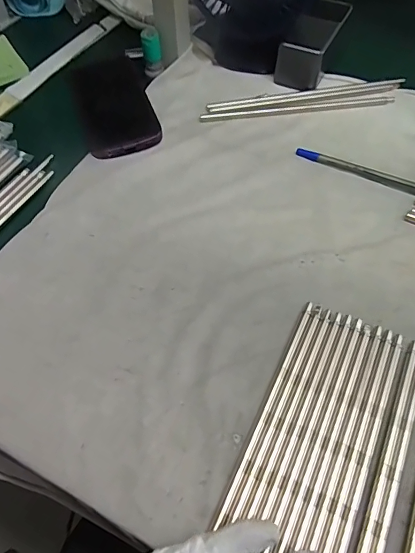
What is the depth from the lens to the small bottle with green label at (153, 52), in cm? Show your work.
Edge pixels: (148, 26), (154, 77)
Real size parallel to the image plane ≈ 5.9 cm
Apparent size = √((154 - 148)² + (77 - 26)²) = 51 px
Focal length ≈ 420 px
Depth = focal length × real size / apparent size = 420 × 5.9 / 51 = 48.6 cm
